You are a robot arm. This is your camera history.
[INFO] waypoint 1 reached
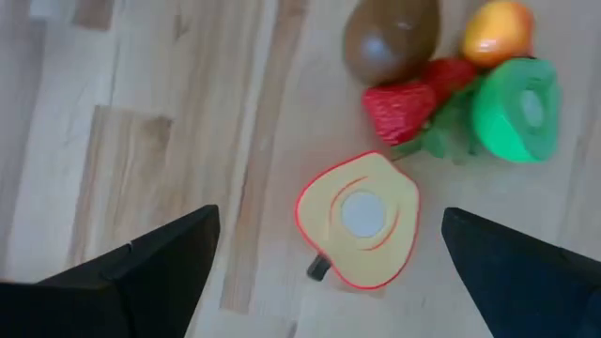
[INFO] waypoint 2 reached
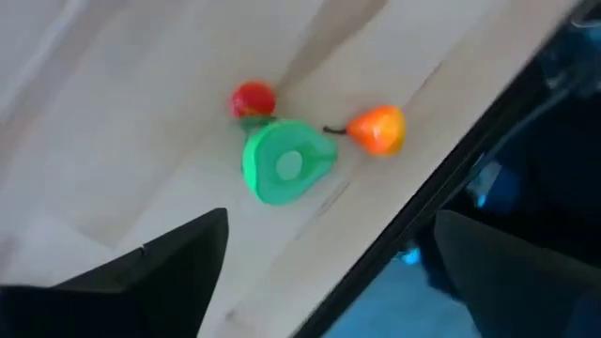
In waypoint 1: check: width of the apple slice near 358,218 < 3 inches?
Yes
